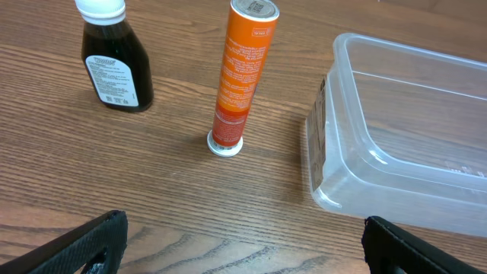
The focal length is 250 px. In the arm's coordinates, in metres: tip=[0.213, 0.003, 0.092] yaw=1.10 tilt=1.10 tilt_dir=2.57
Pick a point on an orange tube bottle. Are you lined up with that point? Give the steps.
Orange tube bottle: pixel (254, 14)
Going straight down, the gripper lands at: (214, 268)
Offset right in the picture ≈ -0.001 m
Offset up in the picture ≈ 0.099 m
Picture right, in the arm's axes = (cos(yaw), sin(yaw)) = (cos(1.10), sin(1.10)) = (0.454, 0.891)
Picture up, in the arm's axes = (-sin(yaw), cos(yaw)) = (-0.891, 0.454)
Move = offset right · picture right + offset up · picture up = -0.001 · (0.454, 0.891) + 0.099 · (-0.891, 0.454) = (-0.089, 0.044) m
Target = tip + move = (0.213, 0.003) + (-0.089, 0.044) = (0.124, 0.047) m
Distance to move = √((-0.089)² + 0.044²) = 0.099 m
Lined up (within 0.02 m)? 0.099 ≥ 0.02, so no
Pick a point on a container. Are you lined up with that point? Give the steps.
Container: pixel (396, 122)
Going straight down, the gripper lands at: (214, 268)
Offset right in the picture ≈ 0.214 m
Offset up in the picture ≈ 0.170 m
Picture right, in the arm's axes = (cos(yaw), sin(yaw)) = (cos(1.10), sin(1.10)) = (0.454, 0.891)
Picture up, in the arm's axes = (-sin(yaw), cos(yaw)) = (-0.891, 0.454)
Move = offset right · picture right + offset up · picture up = 0.214 · (0.454, 0.891) + 0.170 · (-0.891, 0.454) = (-0.054, 0.268) m
Target = tip + move = (0.213, 0.003) + (-0.054, 0.268) = (0.159, 0.271) m
Distance to move = √((-0.054)² + 0.268²) = 0.273 m
Lined up (within 0.02 m)? 0.273 ≥ 0.02, so no
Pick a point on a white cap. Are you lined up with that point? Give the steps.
White cap: pixel (102, 11)
Going straight down, the gripper lands at: (214, 268)
Offset right in the picture ≈ -0.097 m
Offset up in the picture ≈ 0.135 m
Picture right, in the arm's axes = (cos(yaw), sin(yaw)) = (cos(1.10), sin(1.10)) = (0.454, 0.891)
Picture up, in the arm's axes = (-sin(yaw), cos(yaw)) = (-0.891, 0.454)
Move = offset right · picture right + offset up · picture up = -0.097 · (0.454, 0.891) + 0.135 · (-0.891, 0.454) = (-0.164, -0.025) m
Target = tip + move = (0.213, 0.003) + (-0.164, -0.025) = (0.049, -0.022) m
Distance to move = √((-0.164)² + (-0.025)²) = 0.166 m
Lined up (within 0.02 m)? 0.166 ≥ 0.02, so no
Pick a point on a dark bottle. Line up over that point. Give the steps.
Dark bottle: pixel (114, 54)
Going straight down, the gripper lands at: (214, 268)
Offset right in the picture ≈ -0.094 m
Offset up in the picture ≈ 0.133 m
Picture right, in the arm's axes = (cos(yaw), sin(yaw)) = (cos(1.10), sin(1.10)) = (0.454, 0.891)
Picture up, in the arm's axes = (-sin(yaw), cos(yaw)) = (-0.891, 0.454)
Move = offset right · picture right + offset up · picture up = -0.094 · (0.454, 0.891) + 0.133 · (-0.891, 0.454) = (-0.161, -0.023) m
Target = tip + move = (0.213, 0.003) + (-0.161, -0.023) = (0.052, -0.020) m
Distance to move = √((-0.161)² + (-0.023)²) = 0.163 m
Lined up before moving (within 0.02 m)? 0.163 ≥ 0.02, so no
